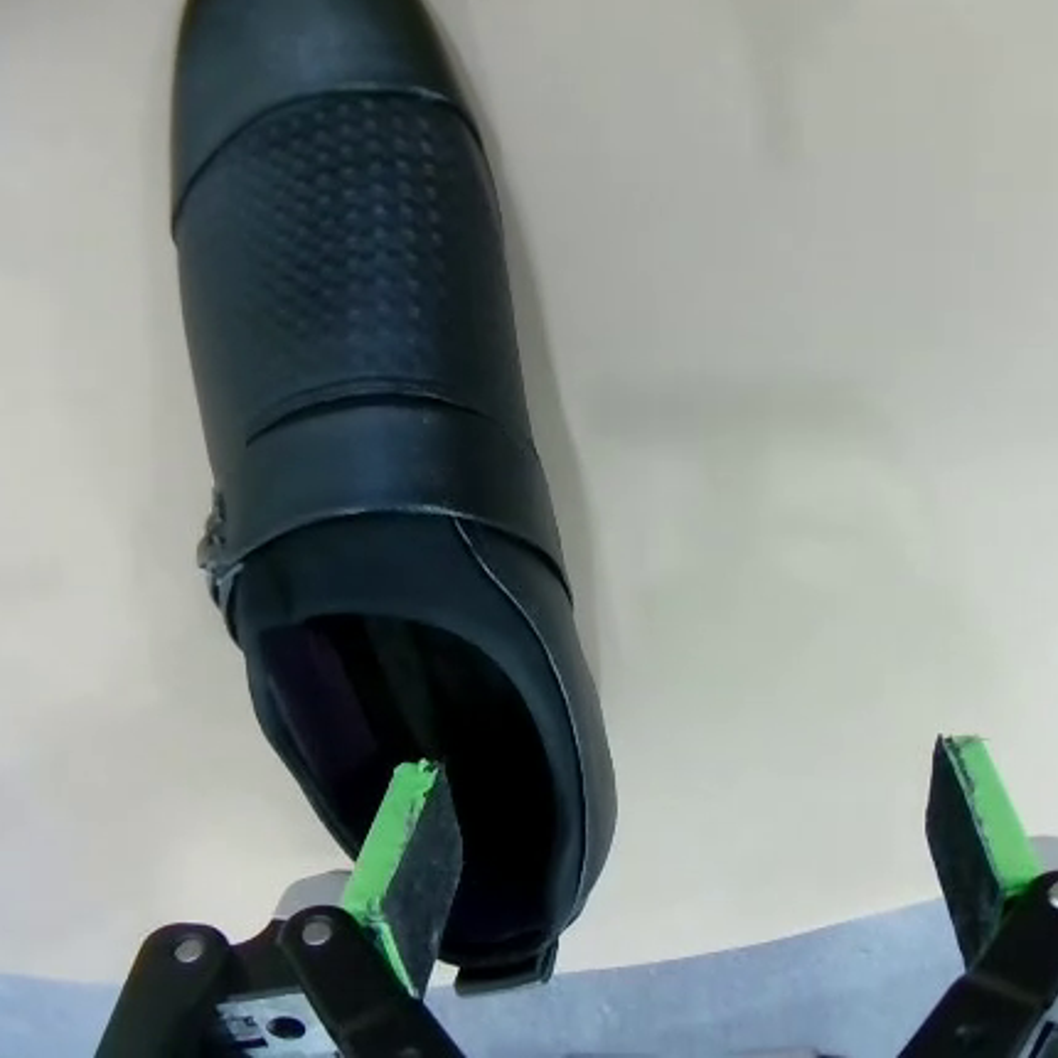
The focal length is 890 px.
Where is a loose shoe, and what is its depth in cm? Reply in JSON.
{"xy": [375, 446], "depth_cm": 15.9}
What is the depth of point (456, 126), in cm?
19.0
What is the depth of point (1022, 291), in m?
0.240
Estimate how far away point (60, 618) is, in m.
0.263
